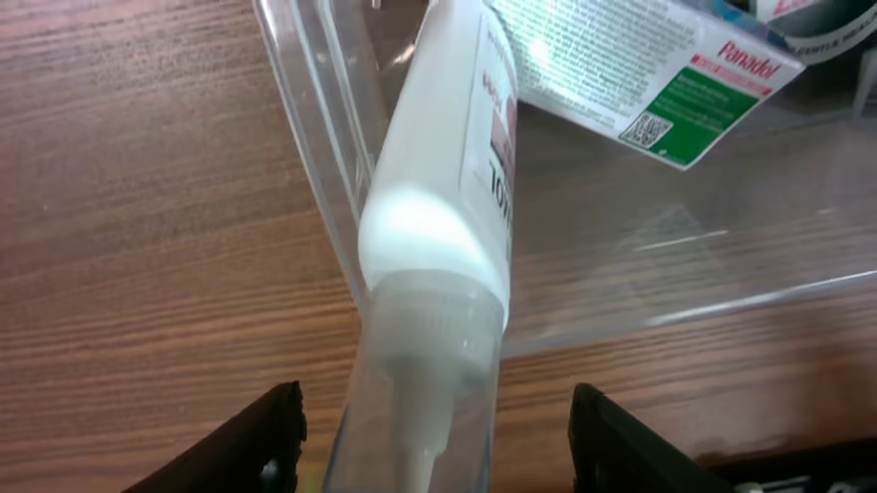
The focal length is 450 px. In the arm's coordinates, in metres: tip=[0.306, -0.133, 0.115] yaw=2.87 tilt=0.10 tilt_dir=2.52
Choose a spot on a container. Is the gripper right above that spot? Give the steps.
Container: pixel (655, 245)
Going straight down, the gripper lands at: (413, 191)
Offset right in the image: about 0.129 m
Offset up in the image: about -0.036 m
Image right, in the arm's axes = (cos(yaw), sin(yaw)) = (cos(2.87), sin(2.87)) = (-0.963, 0.268)
Image up, in the arm's axes = (-sin(yaw), cos(yaw)) = (-0.268, -0.963)
Move = offset right * image right + offset up * image up = 0.129 * (-0.963, 0.268) + (-0.036) * (-0.268, -0.963) = (-0.115, 0.069) m
Target = tip + move = (0.306, -0.133) + (-0.115, 0.069) = (0.191, -0.064) m
Length of the move = sqrt((-0.115)^2 + 0.069^2) = 0.134 m
Lined up (within 0.02 m)? 0.134 >= 0.02, so no
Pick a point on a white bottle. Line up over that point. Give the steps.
White bottle: pixel (436, 217)
Going straight down, the gripper lands at: (413, 191)
Offset right in the image: about 0.000 m
Offset up in the image: about 0.041 m, after correcting for the viewing angle (in raw pixels, the point is below the landing spot)
Image right, in the arm's axes = (cos(yaw), sin(yaw)) = (cos(2.87), sin(2.87)) = (-0.963, 0.268)
Image up, in the arm's axes = (-sin(yaw), cos(yaw)) = (-0.268, -0.963)
Move = offset right * image right + offset up * image up = 0.000 * (-0.963, 0.268) + 0.041 * (-0.268, -0.963) = (-0.011, -0.039) m
Target = tip + move = (0.306, -0.133) + (-0.011, -0.039) = (0.295, -0.172) m
Length of the move = sqrt((-0.011)^2 + (-0.039)^2) = 0.041 m
Lined up before the move (within 0.02 m)? 0.041 >= 0.02, so no
